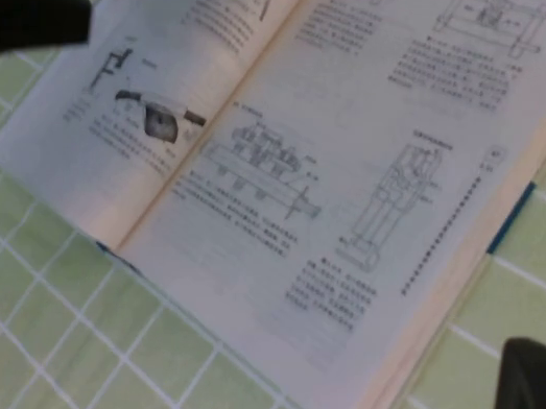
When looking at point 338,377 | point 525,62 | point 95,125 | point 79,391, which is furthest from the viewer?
point 95,125

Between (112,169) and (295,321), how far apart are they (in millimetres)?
161

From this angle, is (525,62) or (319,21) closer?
(525,62)

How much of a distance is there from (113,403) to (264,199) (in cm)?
14.5

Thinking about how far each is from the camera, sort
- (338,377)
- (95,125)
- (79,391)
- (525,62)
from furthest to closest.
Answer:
(95,125), (79,391), (525,62), (338,377)

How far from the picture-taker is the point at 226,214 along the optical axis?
1.209 feet

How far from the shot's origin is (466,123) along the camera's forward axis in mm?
330

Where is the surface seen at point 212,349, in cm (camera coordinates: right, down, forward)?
(-3.3, 8.0, 35.1)

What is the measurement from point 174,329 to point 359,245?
12.1 centimetres

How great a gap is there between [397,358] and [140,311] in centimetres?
16.4

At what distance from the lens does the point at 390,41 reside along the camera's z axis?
0.37 metres

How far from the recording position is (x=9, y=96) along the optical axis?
21.10 inches

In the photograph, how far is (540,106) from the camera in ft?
1.03

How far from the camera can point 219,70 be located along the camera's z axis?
39.6 cm

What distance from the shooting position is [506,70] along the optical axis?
13.18 inches

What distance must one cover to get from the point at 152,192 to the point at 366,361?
17.1 centimetres

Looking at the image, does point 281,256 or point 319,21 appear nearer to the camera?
point 281,256

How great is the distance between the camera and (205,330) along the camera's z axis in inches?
14.09

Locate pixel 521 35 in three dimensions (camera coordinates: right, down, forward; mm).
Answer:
(134, -91, 341)

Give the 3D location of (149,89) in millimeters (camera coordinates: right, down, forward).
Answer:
(-79, -75, 415)

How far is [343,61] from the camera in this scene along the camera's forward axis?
381 millimetres

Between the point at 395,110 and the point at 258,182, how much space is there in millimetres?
88

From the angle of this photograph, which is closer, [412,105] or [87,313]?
[412,105]
